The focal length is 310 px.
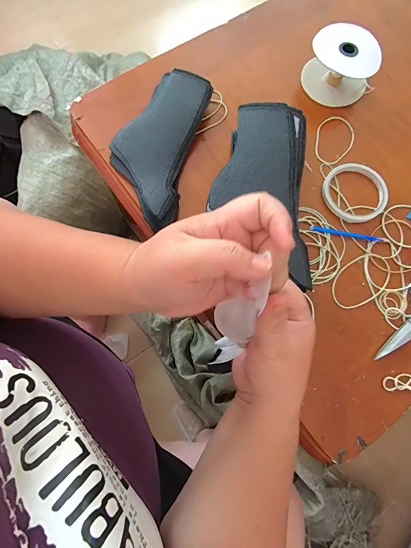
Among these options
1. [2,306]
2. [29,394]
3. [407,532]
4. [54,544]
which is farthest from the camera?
[407,532]

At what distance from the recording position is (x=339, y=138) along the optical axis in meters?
0.47

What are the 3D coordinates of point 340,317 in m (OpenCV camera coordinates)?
(0.170, 0.056, 0.392)

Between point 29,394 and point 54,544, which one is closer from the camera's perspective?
point 54,544

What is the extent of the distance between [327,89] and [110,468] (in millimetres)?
575

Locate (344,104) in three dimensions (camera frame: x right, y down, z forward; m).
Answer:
(0.220, -0.268, 0.489)

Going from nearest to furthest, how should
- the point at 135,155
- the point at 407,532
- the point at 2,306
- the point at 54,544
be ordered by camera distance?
the point at 54,544 → the point at 2,306 → the point at 135,155 → the point at 407,532

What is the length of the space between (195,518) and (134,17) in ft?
4.79

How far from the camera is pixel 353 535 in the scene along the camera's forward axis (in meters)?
0.61

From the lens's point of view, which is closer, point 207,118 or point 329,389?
point 329,389

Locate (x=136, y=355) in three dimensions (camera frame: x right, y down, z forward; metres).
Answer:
(-0.174, 0.204, 0.779)

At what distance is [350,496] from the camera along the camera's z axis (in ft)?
2.12

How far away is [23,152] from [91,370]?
23.31 inches

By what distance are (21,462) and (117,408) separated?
151 mm

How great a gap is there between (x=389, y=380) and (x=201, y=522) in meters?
0.27

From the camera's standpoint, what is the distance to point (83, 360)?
331mm

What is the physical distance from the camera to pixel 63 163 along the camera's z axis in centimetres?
66.5

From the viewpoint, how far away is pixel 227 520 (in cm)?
25.3

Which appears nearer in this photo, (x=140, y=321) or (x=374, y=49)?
(x=374, y=49)

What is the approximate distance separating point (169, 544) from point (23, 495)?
0.507 feet

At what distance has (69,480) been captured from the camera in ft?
0.64

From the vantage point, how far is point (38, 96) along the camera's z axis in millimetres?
695

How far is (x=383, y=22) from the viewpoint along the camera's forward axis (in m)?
0.55
